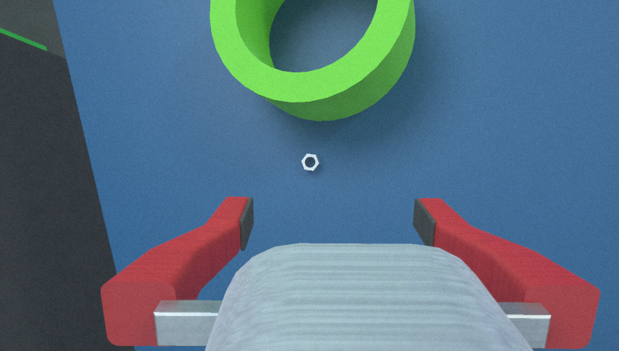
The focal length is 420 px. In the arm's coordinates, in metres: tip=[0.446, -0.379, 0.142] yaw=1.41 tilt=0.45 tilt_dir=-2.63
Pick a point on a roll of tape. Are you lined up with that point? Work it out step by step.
Roll of tape: at (323, 85)
Spot straight below the gripper: (363, 209)
Offset right in the picture ≈ -0.012 m
Offset up in the picture ≈ 0.060 m
Picture right, in the arm's axes = (cos(yaw), sin(yaw)) = (cos(1.41), sin(1.41)) = (0.160, 0.987)
Picture up, in the arm's axes = (-sin(yaw), cos(yaw)) = (-0.987, 0.160)
Move = offset right × picture right + offset up × picture up = -0.012 × (0.160, 0.987) + 0.060 × (-0.987, 0.160) = (-0.061, -0.002) m
Target = tip + move = (0.446, -0.379) + (-0.061, -0.002) = (0.385, -0.381) m
Distance to move = √((-0.061)² + (-0.002)²) = 0.061 m
Lined up (within 0.02 m)? 0.061 ≥ 0.02, so no
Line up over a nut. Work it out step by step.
Nut: at (306, 160)
Spot straight below the gripper: (363, 209)
Offset right in the picture ≈ -0.034 m
Offset up in the picture ≈ 0.029 m
Picture right, in the arm's axes = (cos(yaw), sin(yaw)) = (cos(1.41), sin(1.41)) = (0.160, 0.987)
Picture up, in the arm's axes = (-sin(yaw), cos(yaw)) = (-0.987, 0.160)
Move = offset right × picture right + offset up × picture up = -0.034 × (0.160, 0.987) + 0.029 × (-0.987, 0.160) = (-0.034, -0.029) m
Target = tip + move = (0.446, -0.379) + (-0.034, -0.029) = (0.412, -0.408) m
Distance to move = √((-0.034)² + (-0.029)²) = 0.045 m
Lined up before the move (within 0.02 m)? 0.045 ≥ 0.02, so no
